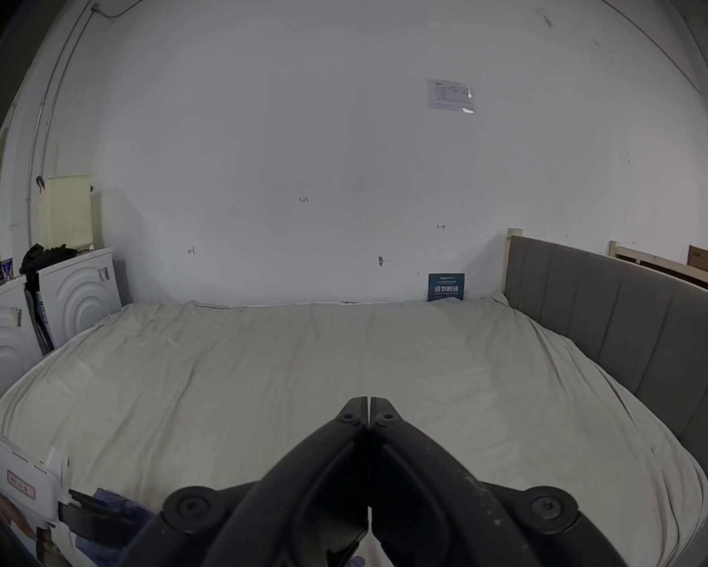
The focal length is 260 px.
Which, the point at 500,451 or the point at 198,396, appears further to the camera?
the point at 198,396

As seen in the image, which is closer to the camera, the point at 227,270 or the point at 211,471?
the point at 211,471

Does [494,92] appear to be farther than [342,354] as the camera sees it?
Yes

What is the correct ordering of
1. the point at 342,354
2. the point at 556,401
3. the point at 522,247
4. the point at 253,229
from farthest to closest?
the point at 253,229 > the point at 522,247 > the point at 342,354 > the point at 556,401

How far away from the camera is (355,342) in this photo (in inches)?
30.17

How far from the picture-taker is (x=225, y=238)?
115.8 cm

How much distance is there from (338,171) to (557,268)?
941 millimetres

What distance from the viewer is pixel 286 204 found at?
1.105 m

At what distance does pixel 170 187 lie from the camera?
3.613ft

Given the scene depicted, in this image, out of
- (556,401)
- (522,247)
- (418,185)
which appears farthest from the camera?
(418,185)

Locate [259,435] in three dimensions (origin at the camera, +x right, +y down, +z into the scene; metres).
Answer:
(-0.182, 0.282, 0.406)

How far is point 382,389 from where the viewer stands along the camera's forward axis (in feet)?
1.754

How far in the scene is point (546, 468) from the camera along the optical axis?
264mm

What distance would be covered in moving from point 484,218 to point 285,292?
3.323 feet

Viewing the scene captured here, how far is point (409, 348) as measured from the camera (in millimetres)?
702

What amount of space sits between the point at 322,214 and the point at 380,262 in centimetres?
34.0

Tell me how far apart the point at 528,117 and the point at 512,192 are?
434 mm

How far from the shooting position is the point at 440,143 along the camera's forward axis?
0.995 m

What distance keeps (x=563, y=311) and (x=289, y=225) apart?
113.2 centimetres

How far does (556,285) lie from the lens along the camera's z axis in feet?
2.133

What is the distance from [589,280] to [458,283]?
2.201ft

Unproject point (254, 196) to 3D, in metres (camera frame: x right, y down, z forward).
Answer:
(-0.470, -0.405, 1.102)

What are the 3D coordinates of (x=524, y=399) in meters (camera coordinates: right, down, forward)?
(0.361, 0.248, 0.427)
